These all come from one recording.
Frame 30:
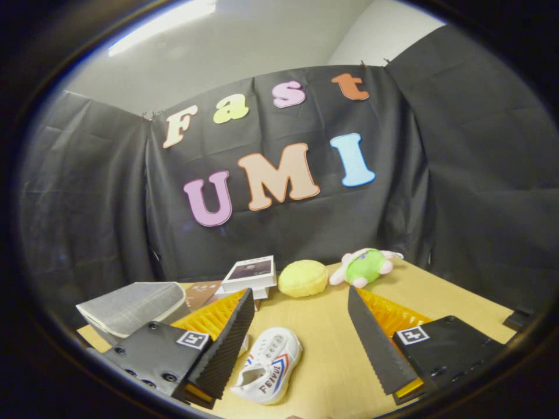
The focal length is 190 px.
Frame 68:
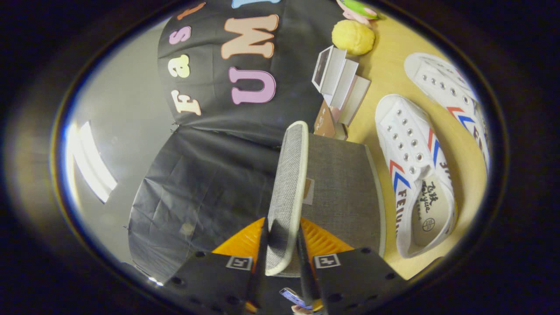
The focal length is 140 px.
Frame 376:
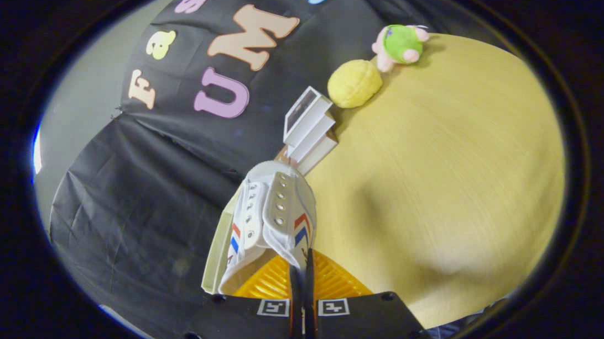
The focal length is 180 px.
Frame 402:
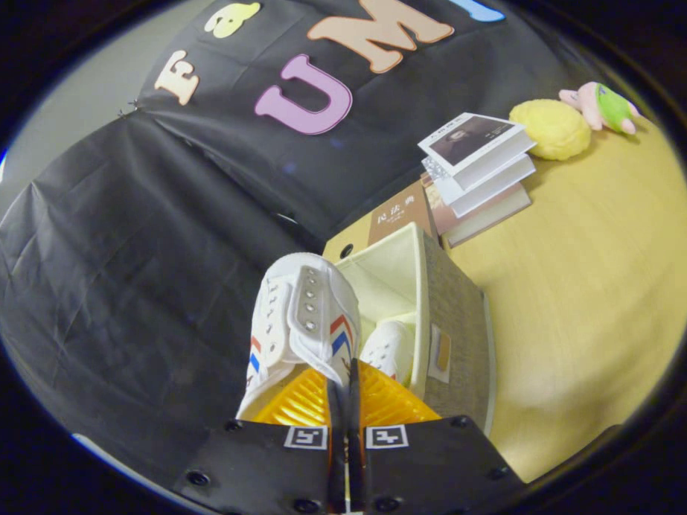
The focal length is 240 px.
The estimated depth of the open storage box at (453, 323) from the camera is 178 mm.
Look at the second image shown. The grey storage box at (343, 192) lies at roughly 186 mm from the camera.
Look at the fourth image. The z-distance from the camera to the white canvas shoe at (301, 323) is 121 mm.
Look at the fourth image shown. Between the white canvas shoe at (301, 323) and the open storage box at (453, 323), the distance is 127 mm.
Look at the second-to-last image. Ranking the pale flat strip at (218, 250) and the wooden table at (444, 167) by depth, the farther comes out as the pale flat strip.
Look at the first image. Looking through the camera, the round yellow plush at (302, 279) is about 537 mm away.
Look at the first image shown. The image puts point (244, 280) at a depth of 550 mm.
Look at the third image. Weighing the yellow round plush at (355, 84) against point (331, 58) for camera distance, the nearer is the yellow round plush at (355, 84).
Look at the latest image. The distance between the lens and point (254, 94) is 723 mm.
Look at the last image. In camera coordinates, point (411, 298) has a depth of 314 mm.
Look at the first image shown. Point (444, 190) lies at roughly 717 mm from the camera.
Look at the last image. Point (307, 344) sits 113 mm from the camera.
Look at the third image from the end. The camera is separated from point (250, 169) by 1027 mm.
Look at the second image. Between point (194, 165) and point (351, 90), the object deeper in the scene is point (194, 165).
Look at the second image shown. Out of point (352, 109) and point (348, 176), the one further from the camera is point (352, 109).
